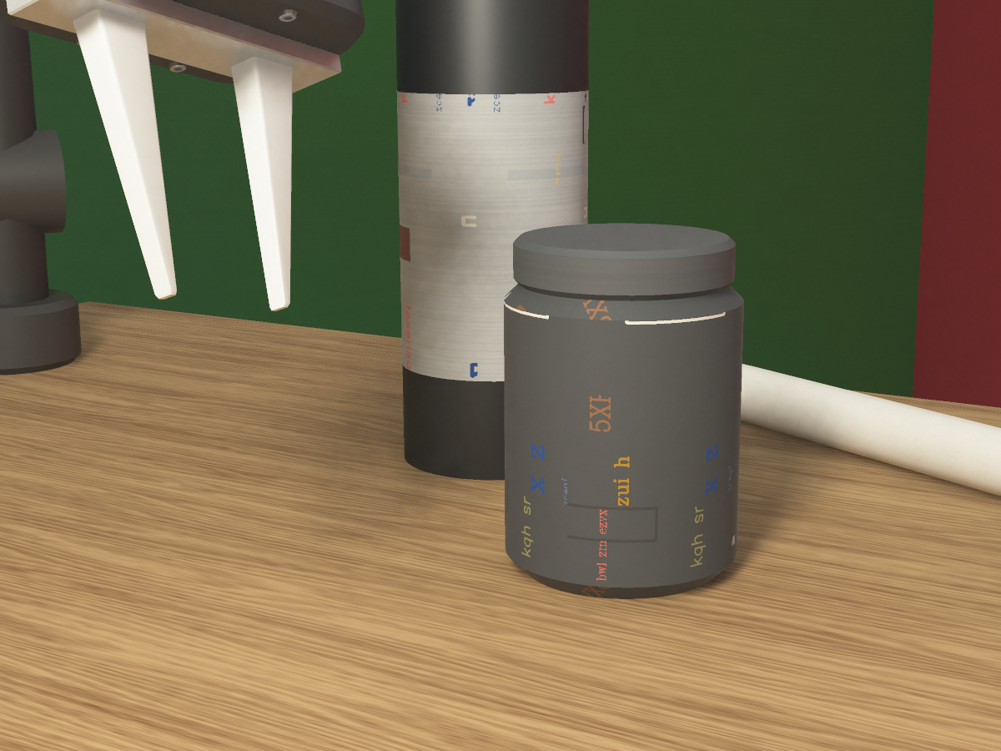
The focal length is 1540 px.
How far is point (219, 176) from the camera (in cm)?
285.6
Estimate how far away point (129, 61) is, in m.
0.392
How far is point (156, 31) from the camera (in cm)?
40.5
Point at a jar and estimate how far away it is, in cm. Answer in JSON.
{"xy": [622, 408], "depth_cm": 46.3}
